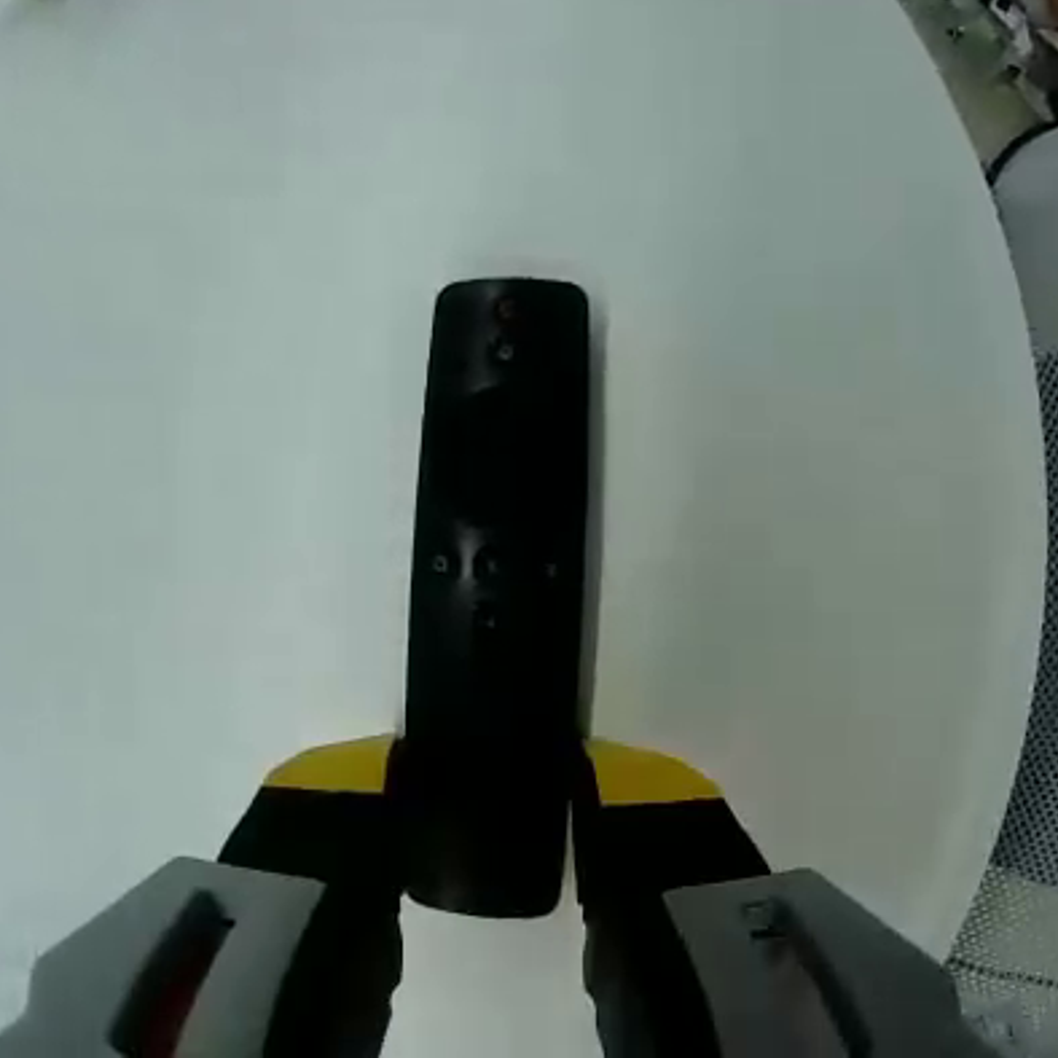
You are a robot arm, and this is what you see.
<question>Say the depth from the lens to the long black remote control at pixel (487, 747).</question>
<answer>0.103 meters, roughly.</answer>
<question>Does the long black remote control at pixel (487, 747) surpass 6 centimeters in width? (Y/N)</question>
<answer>N</answer>
